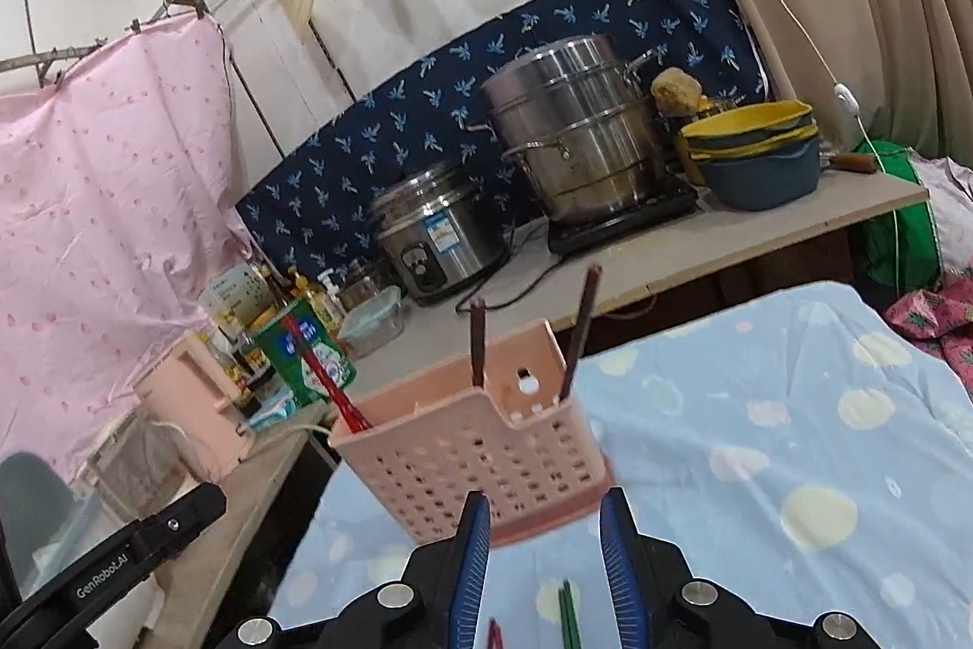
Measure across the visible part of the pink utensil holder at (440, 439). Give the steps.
Actual span ≈ 15.6 cm
Opposite edges: (432, 366), (508, 542)
Apparent span = √((508 - 432)² + (542 - 366)²) = 192 px
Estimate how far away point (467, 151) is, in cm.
103.9
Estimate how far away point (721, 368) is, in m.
0.443
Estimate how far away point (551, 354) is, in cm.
35.4
